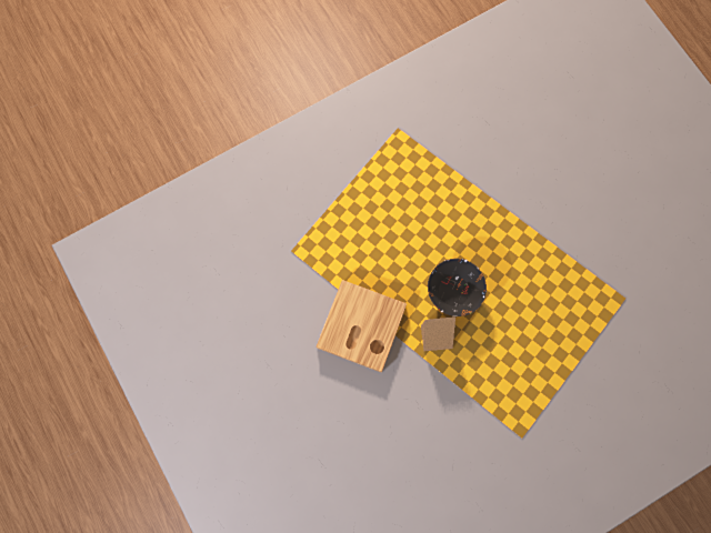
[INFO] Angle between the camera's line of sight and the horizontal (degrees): 77
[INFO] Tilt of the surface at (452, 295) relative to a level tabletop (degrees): 0
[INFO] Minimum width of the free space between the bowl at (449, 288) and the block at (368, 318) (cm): 4
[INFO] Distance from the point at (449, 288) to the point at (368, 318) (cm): 15
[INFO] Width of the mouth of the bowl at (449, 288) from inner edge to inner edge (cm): 9
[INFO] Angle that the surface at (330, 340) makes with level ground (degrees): 0
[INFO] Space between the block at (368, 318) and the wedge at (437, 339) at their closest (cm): 3
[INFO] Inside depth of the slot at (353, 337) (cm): 1
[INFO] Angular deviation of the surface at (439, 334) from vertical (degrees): 31
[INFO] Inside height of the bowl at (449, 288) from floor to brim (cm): 3
